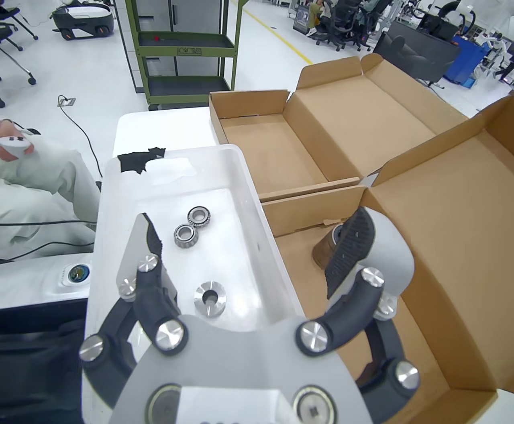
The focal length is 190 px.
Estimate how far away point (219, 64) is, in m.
1.51
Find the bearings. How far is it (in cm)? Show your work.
Position in the image: (185, 234)
Endpoints: (174, 236), (198, 236)
Size in pixels = 198 - 174 = 24 px
Physical size ≈ 3.7 cm
Distance = focal length * physical size / size in pixels = 190 * 3.7 / 24 = 29.3 cm
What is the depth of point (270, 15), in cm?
338.1
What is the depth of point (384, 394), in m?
0.05
